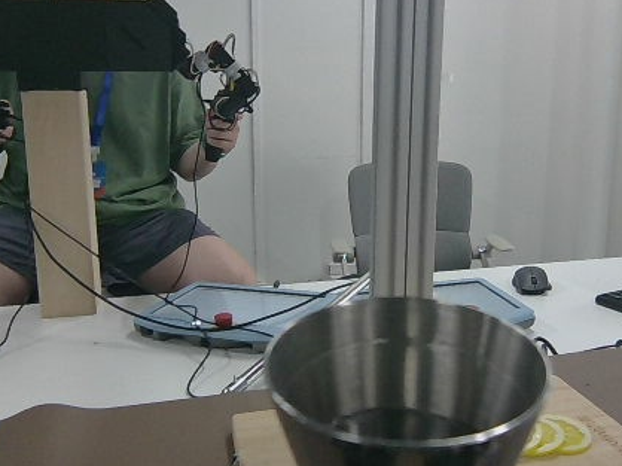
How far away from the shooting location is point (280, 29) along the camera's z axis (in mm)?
2558

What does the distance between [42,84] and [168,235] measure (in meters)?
0.48

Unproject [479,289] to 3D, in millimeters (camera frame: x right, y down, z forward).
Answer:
(315, 106, 1279)

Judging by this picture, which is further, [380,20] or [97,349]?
[97,349]

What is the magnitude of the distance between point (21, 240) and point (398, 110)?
3.561 feet

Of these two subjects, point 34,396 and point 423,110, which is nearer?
point 423,110

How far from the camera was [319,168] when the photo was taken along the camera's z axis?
2698mm

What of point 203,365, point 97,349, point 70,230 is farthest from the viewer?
point 70,230

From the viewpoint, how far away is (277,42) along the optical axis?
2.57m

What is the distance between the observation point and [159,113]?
1656mm

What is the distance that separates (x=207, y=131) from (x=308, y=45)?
125.4 cm

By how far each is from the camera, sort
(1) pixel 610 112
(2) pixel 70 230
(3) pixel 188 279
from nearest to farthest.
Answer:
(2) pixel 70 230
(3) pixel 188 279
(1) pixel 610 112

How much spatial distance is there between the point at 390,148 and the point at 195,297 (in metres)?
0.68

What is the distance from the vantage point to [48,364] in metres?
1.06

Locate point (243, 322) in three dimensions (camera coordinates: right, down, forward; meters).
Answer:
(-0.108, 0.143, 1.121)

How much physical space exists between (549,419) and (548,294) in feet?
2.58

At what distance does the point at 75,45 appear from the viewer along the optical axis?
46.00 inches

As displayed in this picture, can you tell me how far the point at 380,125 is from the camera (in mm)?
667

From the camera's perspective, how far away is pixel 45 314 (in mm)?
1248

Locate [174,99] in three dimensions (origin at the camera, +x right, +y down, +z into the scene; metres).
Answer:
(-0.329, -0.324, 1.688)

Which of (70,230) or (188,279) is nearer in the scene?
(70,230)

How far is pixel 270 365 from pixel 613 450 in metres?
0.46

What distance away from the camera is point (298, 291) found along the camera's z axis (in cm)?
127.7
